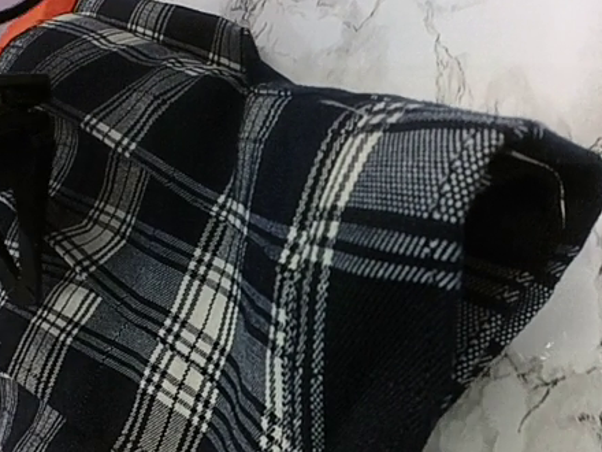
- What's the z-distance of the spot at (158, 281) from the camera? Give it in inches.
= 7.1
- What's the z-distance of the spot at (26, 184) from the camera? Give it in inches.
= 7.0
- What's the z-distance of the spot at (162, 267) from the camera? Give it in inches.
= 7.1
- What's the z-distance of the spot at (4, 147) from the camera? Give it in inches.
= 6.6
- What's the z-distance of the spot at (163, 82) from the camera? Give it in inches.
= 7.9
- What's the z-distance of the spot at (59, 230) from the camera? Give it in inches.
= 7.8
